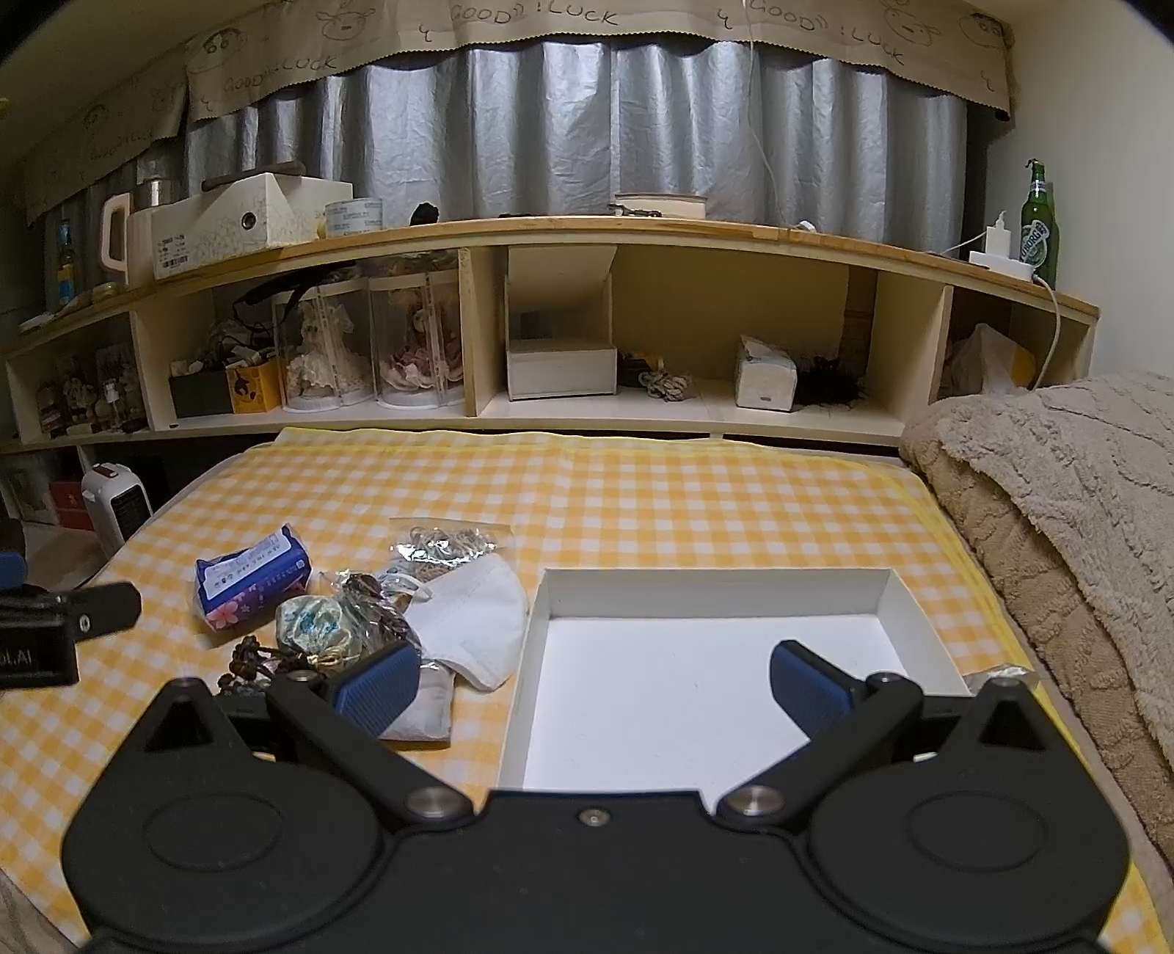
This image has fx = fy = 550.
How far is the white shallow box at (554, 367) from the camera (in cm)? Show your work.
Physical span ≈ 17.0 cm
Edge pixels: (507, 370), (616, 364)
Span in the image = √((616 - 507)² + (370 - 364)²) = 109 px
Distance from the camera = focal length × physical span / span in the image = 550 × 17.0 / 109 = 85.8 cm
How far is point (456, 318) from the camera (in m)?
0.78
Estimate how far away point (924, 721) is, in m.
0.08
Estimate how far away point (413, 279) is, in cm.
73.1
